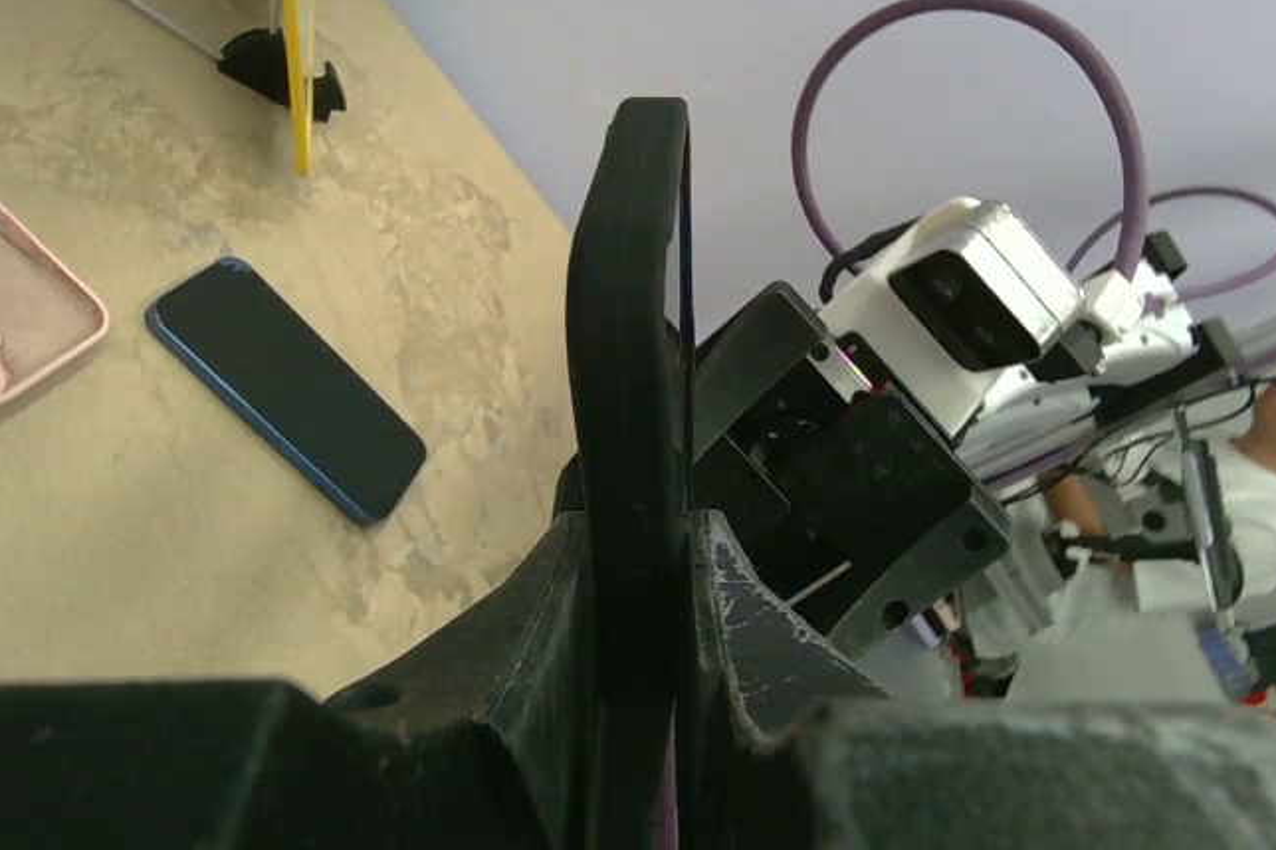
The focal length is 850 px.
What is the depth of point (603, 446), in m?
0.106
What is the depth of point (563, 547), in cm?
11.5
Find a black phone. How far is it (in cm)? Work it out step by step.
Position in the image: (220, 319)
Edge pixels: (184, 282), (399, 497)
Span in the image = sqrt((399 - 184)**2 + (497 - 282)**2) = 304 px
Physical span ~ 14.6 cm
Depth = focal length * physical span / span in the image = 850 * 14.6 / 304 = 40.8 cm
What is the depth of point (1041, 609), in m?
1.499
